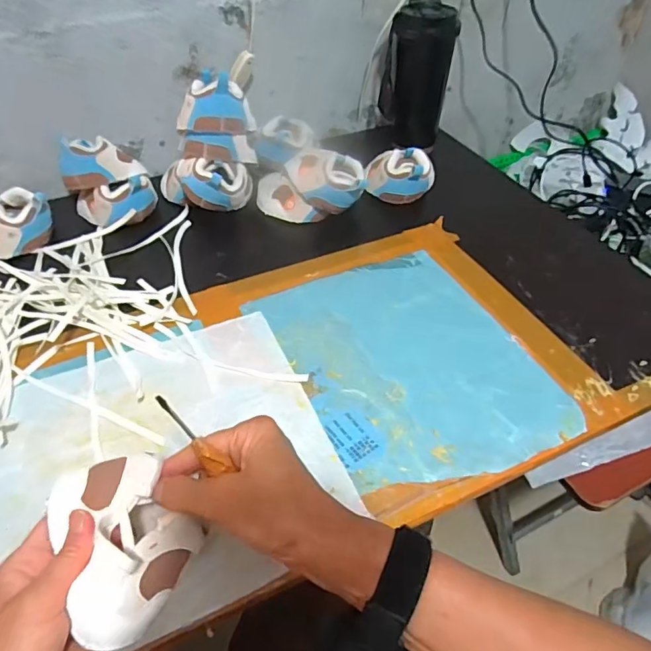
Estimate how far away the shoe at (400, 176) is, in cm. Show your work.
Opposite edges: (365, 176), (435, 176)
True size across the line of sight ≈ 9.2 cm
Size in the image = 435 − 365 = 70 px
Focal length ≈ 510 px
Depth = focal length × true size / size in the image = 510 × 9.2 / 70 = 67.0 cm
